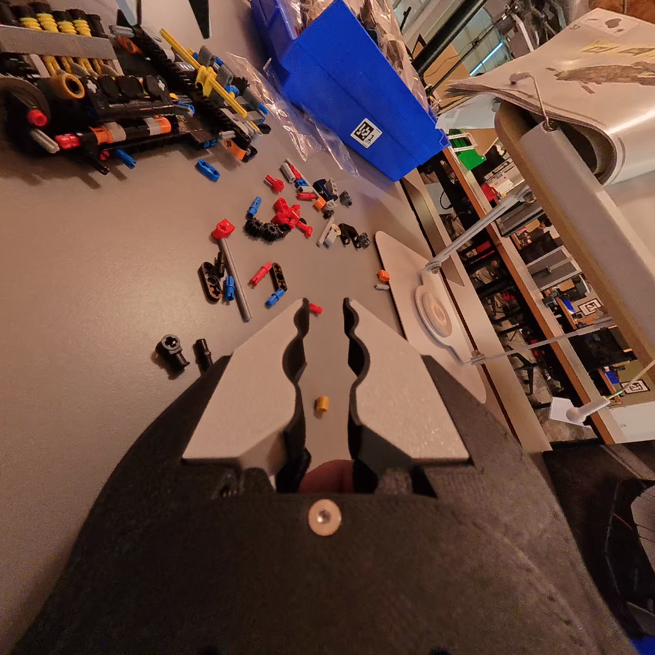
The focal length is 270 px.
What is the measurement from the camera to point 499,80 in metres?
0.29

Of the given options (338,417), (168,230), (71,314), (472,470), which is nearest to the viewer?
(472,470)

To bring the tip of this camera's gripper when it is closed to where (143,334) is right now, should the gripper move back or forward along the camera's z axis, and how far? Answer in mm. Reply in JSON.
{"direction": "back", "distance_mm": 30}

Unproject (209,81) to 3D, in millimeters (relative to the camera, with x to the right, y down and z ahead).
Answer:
(-84, -177, 197)

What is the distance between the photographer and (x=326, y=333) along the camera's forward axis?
207 mm

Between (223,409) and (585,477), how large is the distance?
20.91 inches

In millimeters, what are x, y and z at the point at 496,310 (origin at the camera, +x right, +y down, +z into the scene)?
(2493, -250, 4061)

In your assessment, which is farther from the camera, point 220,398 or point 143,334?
point 143,334

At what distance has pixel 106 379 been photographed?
0.351 feet

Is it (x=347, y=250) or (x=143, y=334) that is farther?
(x=347, y=250)

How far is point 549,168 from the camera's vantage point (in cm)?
23.2

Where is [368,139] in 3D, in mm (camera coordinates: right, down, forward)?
(62, -280, 410)

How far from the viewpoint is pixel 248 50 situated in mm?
318

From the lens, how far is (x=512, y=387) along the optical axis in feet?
1.58

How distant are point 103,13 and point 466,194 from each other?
199.2 cm

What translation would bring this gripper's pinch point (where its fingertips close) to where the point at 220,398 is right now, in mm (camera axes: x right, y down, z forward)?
(-31, 35, -75)

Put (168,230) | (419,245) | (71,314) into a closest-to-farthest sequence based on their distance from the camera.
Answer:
(71,314) < (168,230) < (419,245)

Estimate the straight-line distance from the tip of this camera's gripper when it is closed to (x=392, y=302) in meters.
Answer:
0.17

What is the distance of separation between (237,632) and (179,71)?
27.9 cm

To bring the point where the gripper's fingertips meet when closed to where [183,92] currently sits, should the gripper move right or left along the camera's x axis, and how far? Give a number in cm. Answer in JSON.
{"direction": "left", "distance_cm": 10.4}

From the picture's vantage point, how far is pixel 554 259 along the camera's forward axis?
202.9 cm

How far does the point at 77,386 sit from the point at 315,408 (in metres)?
0.11

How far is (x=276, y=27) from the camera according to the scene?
0.30 m

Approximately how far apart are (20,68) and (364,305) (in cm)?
23.4

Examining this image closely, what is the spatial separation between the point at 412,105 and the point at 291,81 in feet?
0.54

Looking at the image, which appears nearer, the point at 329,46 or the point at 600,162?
the point at 600,162

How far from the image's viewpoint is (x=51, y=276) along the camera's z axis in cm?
10.8
